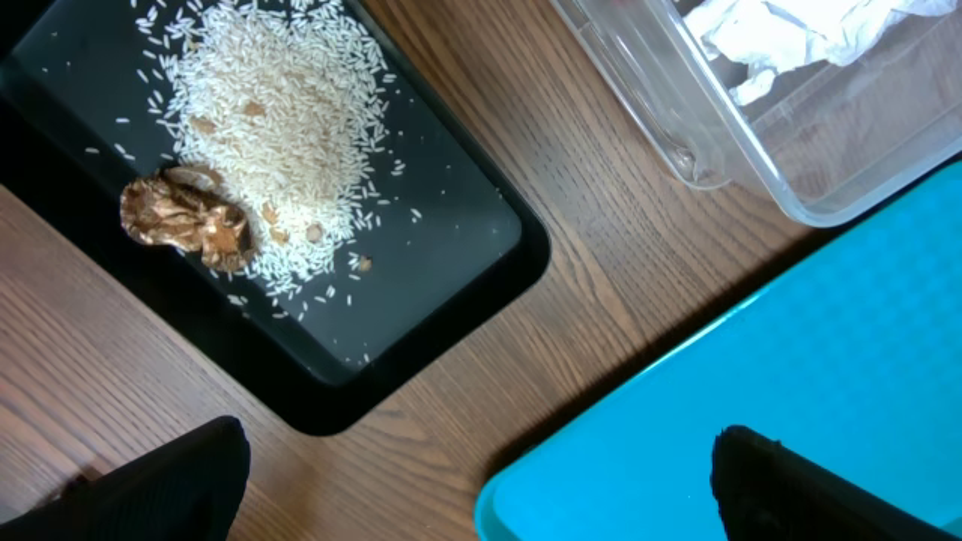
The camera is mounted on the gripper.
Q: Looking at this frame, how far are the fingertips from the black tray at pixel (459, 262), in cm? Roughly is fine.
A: About 20 centimeters.
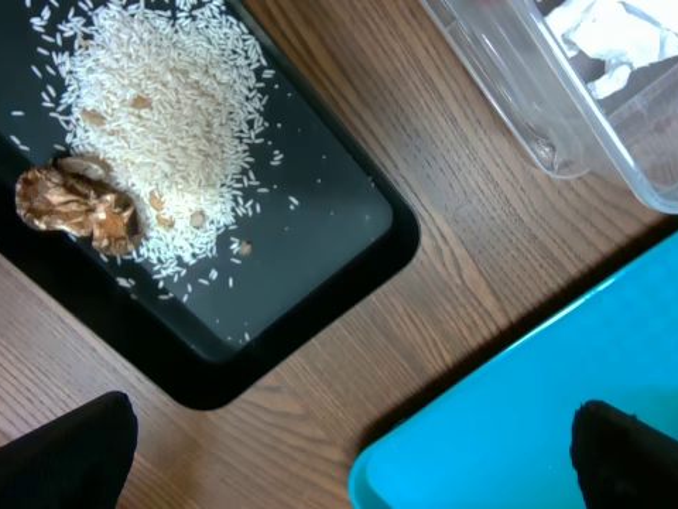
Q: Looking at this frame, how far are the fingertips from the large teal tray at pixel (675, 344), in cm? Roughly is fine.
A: About 34 centimeters.
